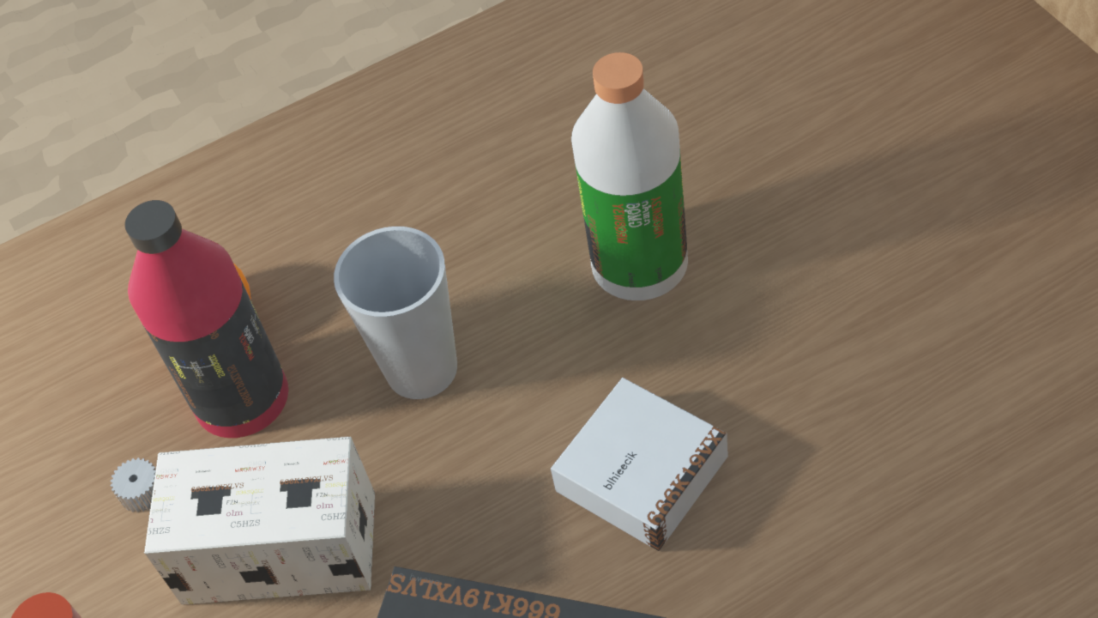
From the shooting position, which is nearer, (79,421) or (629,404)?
(629,404)

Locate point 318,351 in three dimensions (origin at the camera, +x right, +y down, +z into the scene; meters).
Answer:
(-0.159, 0.029, 1.068)

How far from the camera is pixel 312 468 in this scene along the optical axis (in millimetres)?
928

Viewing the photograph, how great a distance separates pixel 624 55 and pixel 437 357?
8.99 inches

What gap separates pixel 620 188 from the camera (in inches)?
38.02

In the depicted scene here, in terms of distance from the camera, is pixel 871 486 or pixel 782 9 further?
pixel 782 9

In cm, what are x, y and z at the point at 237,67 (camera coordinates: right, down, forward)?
(-42.9, -33.3, 213.2)

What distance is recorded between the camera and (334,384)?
3.446 ft

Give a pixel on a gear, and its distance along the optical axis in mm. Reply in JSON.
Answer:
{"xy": [135, 484], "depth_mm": 1000}

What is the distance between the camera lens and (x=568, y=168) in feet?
3.735

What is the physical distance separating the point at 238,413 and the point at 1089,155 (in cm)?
61.4

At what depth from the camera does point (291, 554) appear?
91.4 cm

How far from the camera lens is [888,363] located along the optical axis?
1.008m

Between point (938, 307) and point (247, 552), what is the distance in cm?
47.4

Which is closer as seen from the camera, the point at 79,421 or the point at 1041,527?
the point at 1041,527

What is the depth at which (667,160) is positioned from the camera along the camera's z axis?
37.87 inches

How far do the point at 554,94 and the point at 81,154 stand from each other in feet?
3.564

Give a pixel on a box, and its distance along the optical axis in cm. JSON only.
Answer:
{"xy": [262, 521], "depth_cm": 91.1}

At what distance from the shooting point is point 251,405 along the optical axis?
1012 millimetres
